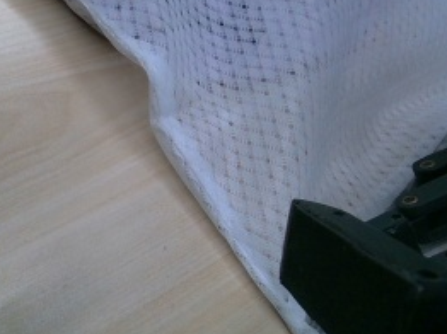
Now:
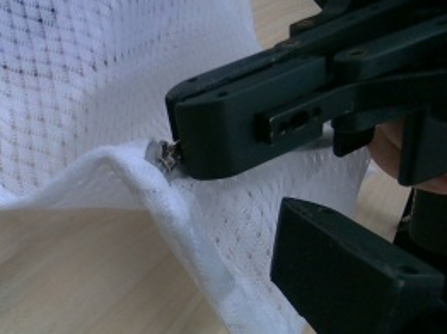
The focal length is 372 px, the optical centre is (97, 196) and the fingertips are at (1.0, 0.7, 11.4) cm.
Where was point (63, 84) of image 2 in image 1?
[278, 97]
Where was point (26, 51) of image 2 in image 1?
[240, 70]
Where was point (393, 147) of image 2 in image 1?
out of view
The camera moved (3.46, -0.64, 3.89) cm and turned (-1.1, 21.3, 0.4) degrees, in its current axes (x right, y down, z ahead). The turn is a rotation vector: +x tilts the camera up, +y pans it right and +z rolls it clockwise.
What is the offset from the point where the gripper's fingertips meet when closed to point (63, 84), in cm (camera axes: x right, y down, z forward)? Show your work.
Match in image 1: (278, 97)
Lens distortion: small
With the camera's turn undone = (278, 97) rotated by (1.1, -21.3, -0.4) degrees = (127, 99)
Shift in x = 127 - 63 = 64 px
Pixels from centre = 127 - 97 = 30 px
Depth = (focal length * move right - pixels from centre * move ahead) / shift = (372 * 3.46 - 30 * 3.89) / 64 = (1287.12 - 116.7) / 64 = 1170.42 / 64 = 18.3 cm
Right of the camera = (x - centre x) * depth / focal length = (63 - 97) * 18.3 / 372 = -1.7 cm
Down from the camera = (y - centre y) * depth / focal length = (84 - 196) * 18.3 / 372 = -5.5 cm
Offset = (right, down, depth) - fingertips = (-1.7, -5.5, 18.3) - (1.0, 0.7, 11.4) = (-2.7, -6.2, 6.9) cm
Between the fingers? no
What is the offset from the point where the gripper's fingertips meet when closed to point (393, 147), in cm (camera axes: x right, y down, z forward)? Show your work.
Match in image 1: out of view, so can't triangulate
Depth: about 15.5 cm
Right of the camera: about 12.5 cm
Down from the camera: about -2.1 cm
Offset = (right, down, depth) - fingertips = (12.5, -2.1, 15.5) - (1.0, 0.7, 11.4) = (11.5, -2.8, 4.1) cm
Between the fingers? no
